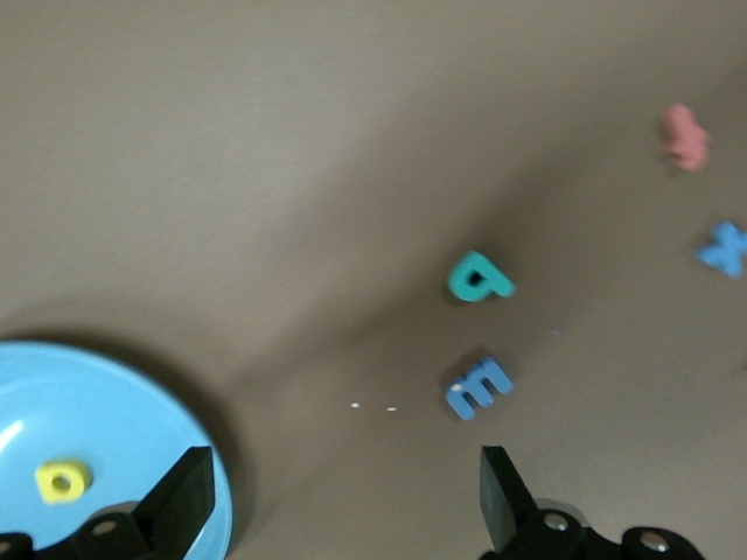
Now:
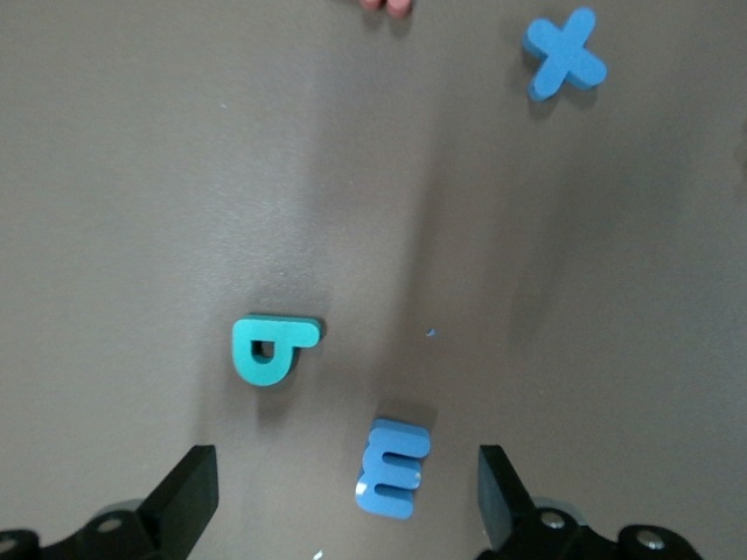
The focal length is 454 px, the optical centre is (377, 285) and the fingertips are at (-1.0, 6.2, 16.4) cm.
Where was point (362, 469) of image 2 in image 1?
[465, 377]
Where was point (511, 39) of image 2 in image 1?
[709, 220]
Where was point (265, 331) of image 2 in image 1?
[484, 270]
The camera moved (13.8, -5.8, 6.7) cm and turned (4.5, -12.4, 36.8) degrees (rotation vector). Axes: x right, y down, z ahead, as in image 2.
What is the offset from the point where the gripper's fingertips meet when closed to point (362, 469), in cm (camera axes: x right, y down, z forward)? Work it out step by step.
Match in image 1: (465, 377)
Lens distortion: small
Corrected for the turn = (465, 377) rotated by (-4.5, 12.4, -36.8) degrees = (623, 310)
Parallax in x = 623 − 362 = 261 px
Pixels from centre = 623 − 377 = 246 px
Depth = (focal length × move right − pixels from centre × move ahead) / parallax = (454 × 13.8 − 246 × 6.7) / 261 = (6265.2 − 1648.2) / 261 = 4617 / 261 = 17.7 cm
Right of the camera = (x − centre x) × depth / focal length = (362 − 377) × 17.7 / 454 = -0.6 cm
Down from the camera = (y − centre y) × depth / focal length = (469 − 285) × 17.7 / 454 = 7.2 cm
Offset = (right, down, depth) − fingertips = (-0.6, 7.2, 17.7) − (-1.0, 6.2, 16.4) = (0.4, 1.0, 1.3) cm
Would the fingertips close on that exact spot? maybe
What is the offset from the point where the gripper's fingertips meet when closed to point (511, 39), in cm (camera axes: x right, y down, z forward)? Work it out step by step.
Match in image 1: (709, 220)
Lens distortion: small
Corrected for the turn = (709, 220) rotated by (-4.5, 12.4, -36.8) degrees = (749, -3)
Parallax in x = 749 − 511 = 238 px
Pixels from centre = 749 − 377 = 372 px
Depth = (focal length × move right − pixels from centre × move ahead) / parallax = (454 × 13.8 − 372 × 6.7) / 238 = (6265.2 − 2492.4) / 238 = 3772.8 / 238 = 15.9 cm
Right of the camera = (x − centre x) × depth / focal length = (511 − 377) × 15.9 / 454 = 4.7 cm
Down from the camera = (y − centre y) × depth / focal length = (39 − 285) × 15.9 / 454 = -8.6 cm
Offset = (right, down, depth) − fingertips = (4.7, -8.6, 15.9) − (-1.0, 6.2, 16.4) = (5.7, -14.8, -0.5) cm
Would the fingertips close on that exact spot? no
